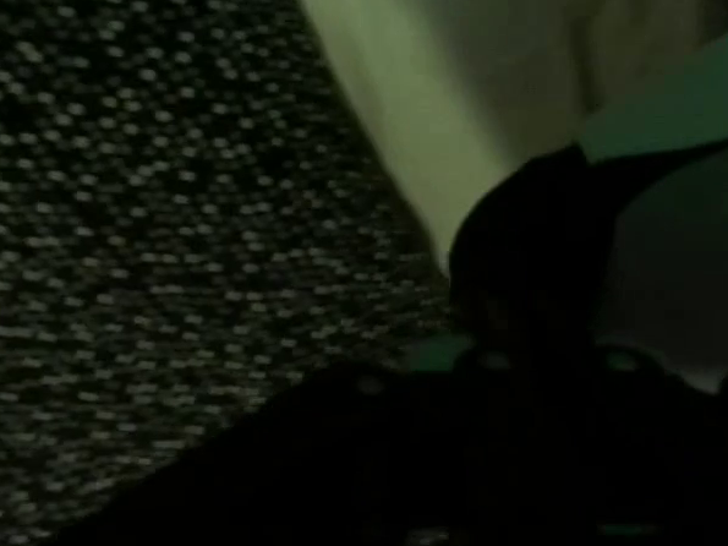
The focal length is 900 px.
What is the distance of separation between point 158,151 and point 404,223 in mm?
146

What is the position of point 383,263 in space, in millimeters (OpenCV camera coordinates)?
(11, -5, 499)

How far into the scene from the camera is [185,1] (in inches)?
15.80

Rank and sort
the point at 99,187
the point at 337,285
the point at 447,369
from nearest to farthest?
the point at 447,369 < the point at 99,187 < the point at 337,285

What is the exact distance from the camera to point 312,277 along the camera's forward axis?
19.07 inches

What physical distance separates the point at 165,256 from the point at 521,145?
0.651ft

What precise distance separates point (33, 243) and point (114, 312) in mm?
54

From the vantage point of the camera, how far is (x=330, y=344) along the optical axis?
50.6 cm

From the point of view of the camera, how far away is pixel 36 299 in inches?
16.82

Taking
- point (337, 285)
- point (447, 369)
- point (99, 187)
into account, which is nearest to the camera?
point (447, 369)

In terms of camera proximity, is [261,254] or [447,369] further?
[261,254]

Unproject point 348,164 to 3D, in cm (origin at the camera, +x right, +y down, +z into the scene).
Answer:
(-0.9, -5.7, 46.9)

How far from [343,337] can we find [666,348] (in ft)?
1.161

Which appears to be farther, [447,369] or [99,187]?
[99,187]

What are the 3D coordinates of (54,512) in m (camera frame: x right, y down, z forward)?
(-0.166, 0.128, 0.483)

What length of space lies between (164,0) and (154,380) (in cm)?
19.4

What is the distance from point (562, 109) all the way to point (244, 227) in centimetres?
17.7

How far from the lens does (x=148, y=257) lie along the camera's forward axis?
1.449ft

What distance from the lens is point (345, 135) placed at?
46.2cm

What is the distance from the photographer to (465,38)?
0.443 metres

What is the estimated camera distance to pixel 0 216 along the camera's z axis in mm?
404

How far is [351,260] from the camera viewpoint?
490 mm

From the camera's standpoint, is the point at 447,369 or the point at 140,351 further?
the point at 140,351
